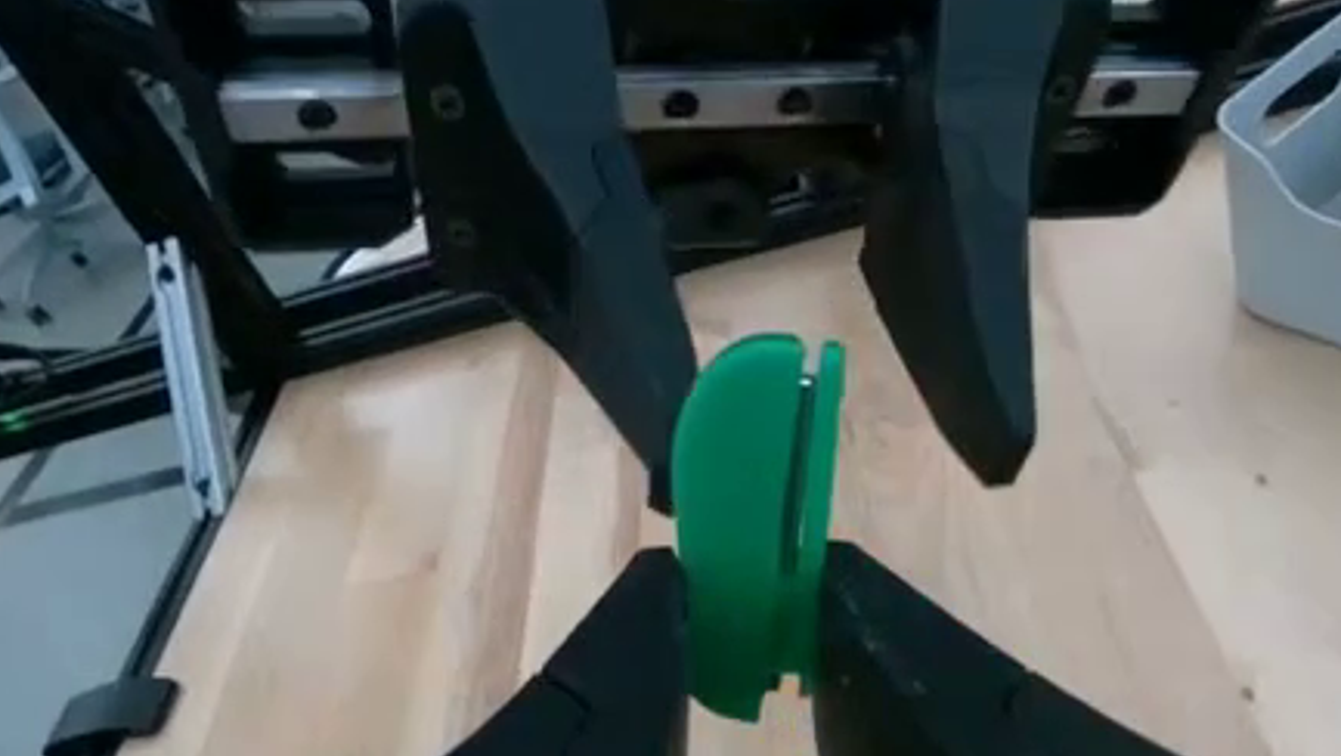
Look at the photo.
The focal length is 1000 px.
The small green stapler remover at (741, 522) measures 1.5 cm across.
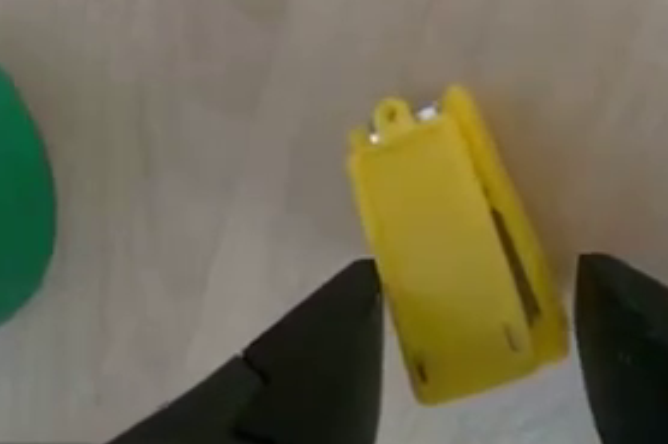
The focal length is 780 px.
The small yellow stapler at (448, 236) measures 2.2 cm across.
